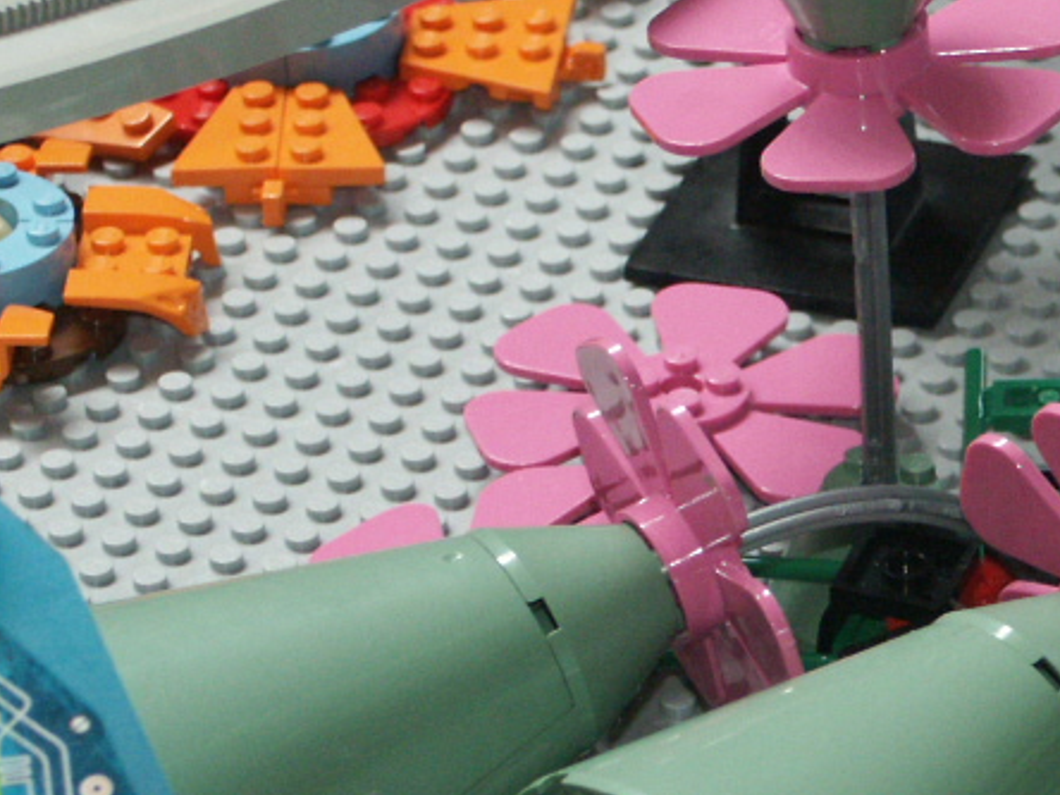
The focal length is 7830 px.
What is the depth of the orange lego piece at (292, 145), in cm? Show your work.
Edge pixels: (171, 168), (385, 167)
True size ≈ 3.2 cm
Size in the image = √((385 - 171)² + (168 - 167)²) = 214 px
Depth = focal length × true size / size in the image = 7830 × 3.2 / 214 = 117.1 cm
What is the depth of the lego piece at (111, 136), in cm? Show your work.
Edge pixels: (46, 138), (162, 103)
True size ≈ 1.8 cm
Size in the image = √((162 - 46)² + (138 - 103)²) = 121 px
Depth = focal length × true size / size in the image = 7830 × 1.8 / 121 = 116.5 cm
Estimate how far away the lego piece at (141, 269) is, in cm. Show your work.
Edge pixels: (81, 233), (219, 261)
True size ≈ 2.1 cm
Size in the image = √((219 - 81)² + (261 - 233)²) = 141 px
Depth = focal length × true size / size in the image = 7830 × 2.1 / 141 = 116.6 cm
